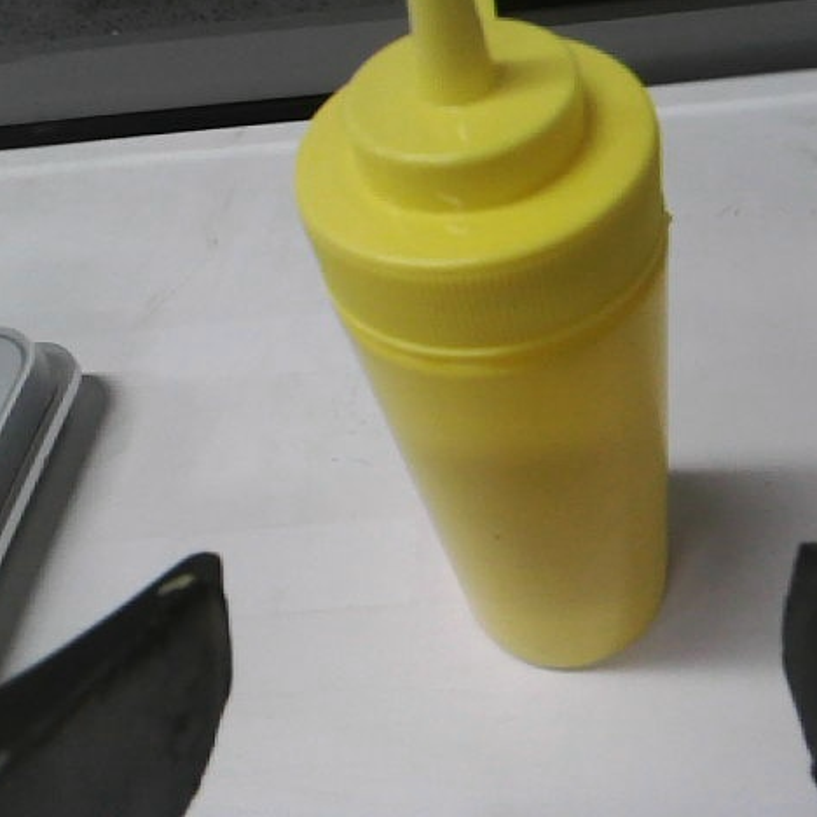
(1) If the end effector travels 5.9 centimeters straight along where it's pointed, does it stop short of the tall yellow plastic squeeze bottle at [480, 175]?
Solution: Nope
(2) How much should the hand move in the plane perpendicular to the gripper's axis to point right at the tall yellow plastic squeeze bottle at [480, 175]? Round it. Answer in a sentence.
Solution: Slide 1 centimeter to the left and 5 centimeters up.
